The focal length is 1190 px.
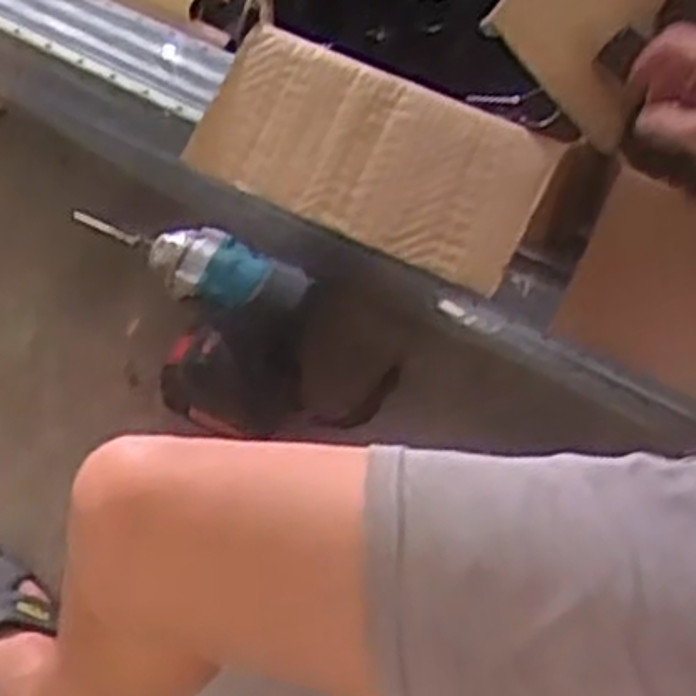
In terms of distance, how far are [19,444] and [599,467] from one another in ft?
2.20

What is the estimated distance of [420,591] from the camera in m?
0.51

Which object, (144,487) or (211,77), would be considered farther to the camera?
(211,77)

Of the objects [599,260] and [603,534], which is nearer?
[603,534]

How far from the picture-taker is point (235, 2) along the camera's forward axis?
3.755ft

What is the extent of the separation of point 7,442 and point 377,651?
0.63 meters

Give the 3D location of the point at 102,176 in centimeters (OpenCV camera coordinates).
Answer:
(-24.9, -17.4, 120.1)

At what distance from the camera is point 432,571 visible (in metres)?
0.51

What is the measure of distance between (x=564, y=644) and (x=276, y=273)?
1.388 ft

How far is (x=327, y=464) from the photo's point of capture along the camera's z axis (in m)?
0.56

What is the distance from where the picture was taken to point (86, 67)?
1.08 metres

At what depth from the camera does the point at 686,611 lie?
20.38 inches

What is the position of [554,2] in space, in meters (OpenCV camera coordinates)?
(0.151, -0.253, 0.871)

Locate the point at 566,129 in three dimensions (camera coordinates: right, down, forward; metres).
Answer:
(0.161, -0.162, 0.885)

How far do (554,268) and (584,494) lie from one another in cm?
46.0

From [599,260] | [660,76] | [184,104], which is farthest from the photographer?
[184,104]

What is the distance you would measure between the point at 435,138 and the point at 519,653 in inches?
18.78

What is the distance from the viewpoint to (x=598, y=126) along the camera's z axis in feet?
2.93

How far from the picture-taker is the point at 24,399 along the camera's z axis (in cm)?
110.7

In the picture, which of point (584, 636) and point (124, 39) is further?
point (124, 39)

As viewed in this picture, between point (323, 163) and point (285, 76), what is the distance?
0.249 ft

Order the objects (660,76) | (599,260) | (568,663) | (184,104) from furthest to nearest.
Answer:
(184,104)
(599,260)
(660,76)
(568,663)

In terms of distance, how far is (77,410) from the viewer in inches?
43.44
